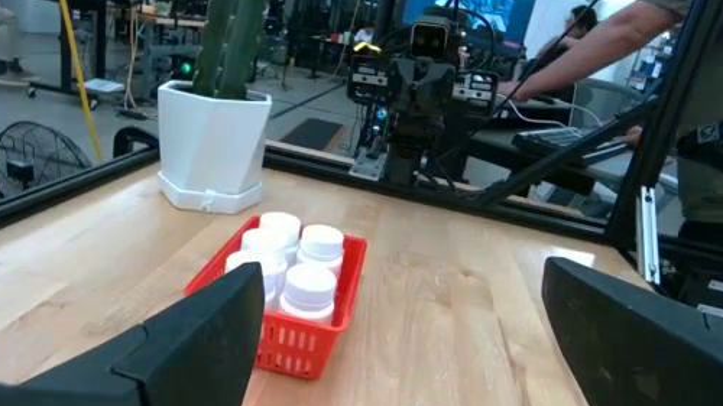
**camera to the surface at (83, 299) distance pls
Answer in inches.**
Depth: 14.7in.

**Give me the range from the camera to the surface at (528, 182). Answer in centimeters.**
It's 74.2cm away.

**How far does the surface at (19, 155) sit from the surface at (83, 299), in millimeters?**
I get 1616mm.

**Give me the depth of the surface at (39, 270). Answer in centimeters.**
The depth is 39.4cm.

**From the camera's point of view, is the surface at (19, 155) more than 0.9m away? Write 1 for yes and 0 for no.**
1

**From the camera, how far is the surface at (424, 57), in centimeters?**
Maybe 59.8cm.

